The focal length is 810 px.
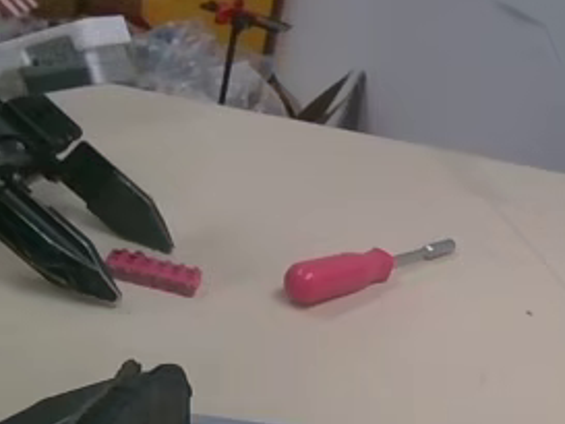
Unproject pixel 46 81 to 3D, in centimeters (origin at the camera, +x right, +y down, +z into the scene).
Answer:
(-10.9, -6.0, 41.6)

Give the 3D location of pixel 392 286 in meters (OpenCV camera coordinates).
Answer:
(0.065, 0.045, 0.483)

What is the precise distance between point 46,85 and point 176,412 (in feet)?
1.123

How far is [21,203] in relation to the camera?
405 mm

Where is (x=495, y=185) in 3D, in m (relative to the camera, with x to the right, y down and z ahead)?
(0.192, -0.025, 0.726)

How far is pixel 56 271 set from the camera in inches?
15.50

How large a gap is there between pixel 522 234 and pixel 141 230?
0.310 m

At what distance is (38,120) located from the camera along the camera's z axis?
0.434 m

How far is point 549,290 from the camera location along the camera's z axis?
535 millimetres

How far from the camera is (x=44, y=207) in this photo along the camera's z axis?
0.408 metres

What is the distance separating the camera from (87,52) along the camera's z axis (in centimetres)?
40.0

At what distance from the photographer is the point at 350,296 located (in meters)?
0.458

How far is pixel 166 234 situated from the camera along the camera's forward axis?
45.7cm

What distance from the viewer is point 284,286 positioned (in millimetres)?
442
